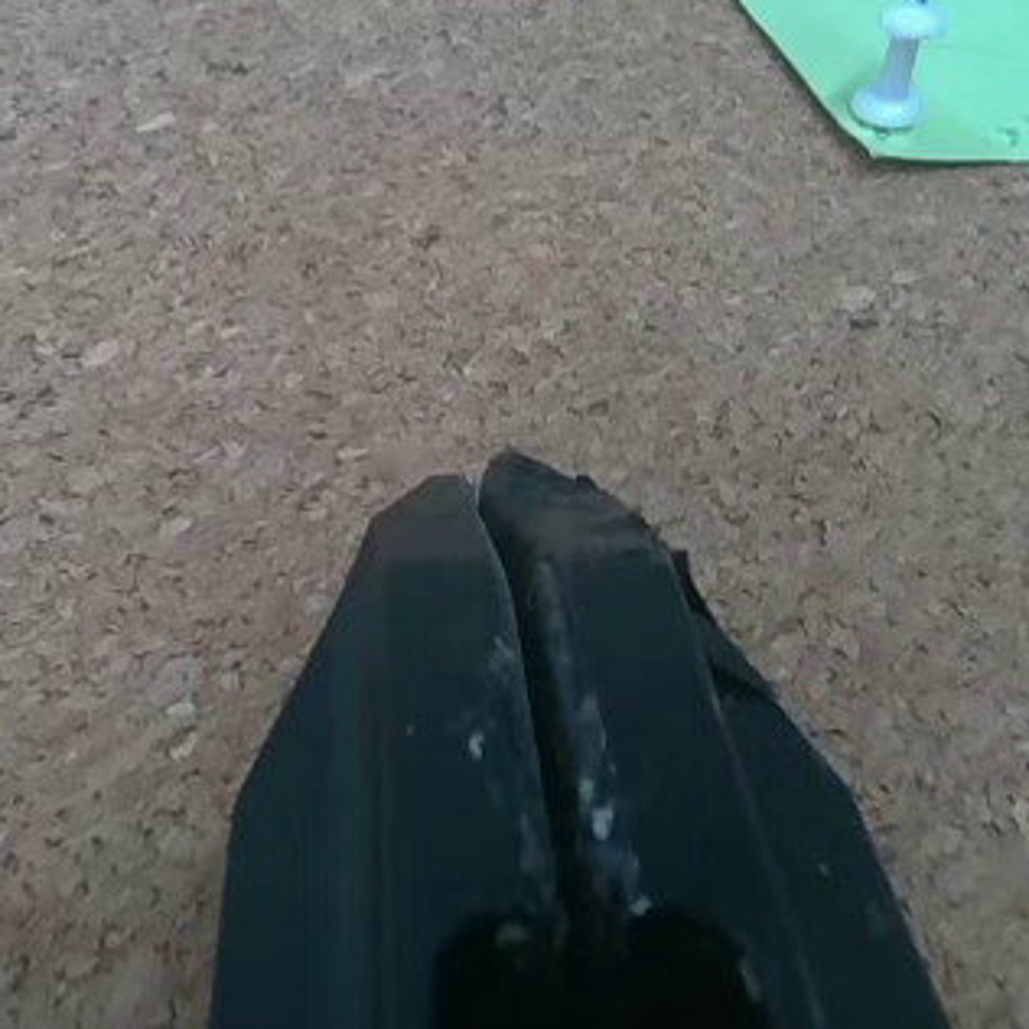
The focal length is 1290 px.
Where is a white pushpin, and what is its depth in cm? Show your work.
Position in the image: (890, 102)
Edge pixels: (879, 129), (913, 3)
Size in the image = √((913 − 879)² + (129 − 3)²) = 131 px
Physical size ≈ 1.5 cm
Distance from the camera = focal length × physical size ÷ size in the image = 1290 × 1.5 ÷ 131 = 14.8 cm
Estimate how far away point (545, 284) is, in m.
0.131
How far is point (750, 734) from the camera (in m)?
0.069
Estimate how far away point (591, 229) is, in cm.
13.7
